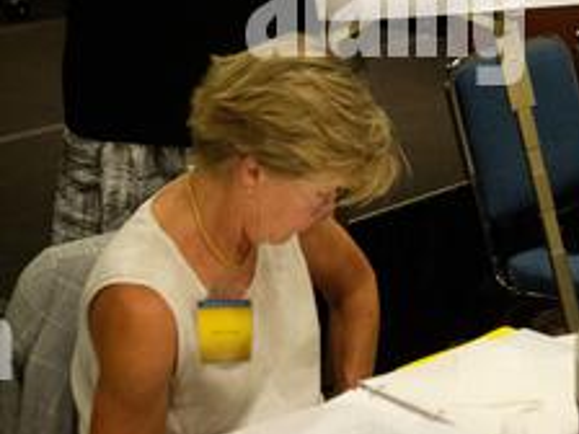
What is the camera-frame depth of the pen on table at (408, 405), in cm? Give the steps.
Edge pixels: (362, 385), (447, 423)
True span across the line of sight ≈ 10.5 cm
Span in pixels = sqrt((447 - 362)^2 + (423 - 385)^2) = 93 px
Focal length ≈ 1650 px
Depth = focal length * true span / span in pixels = 1650 * 10.5 / 93 = 186.3 cm
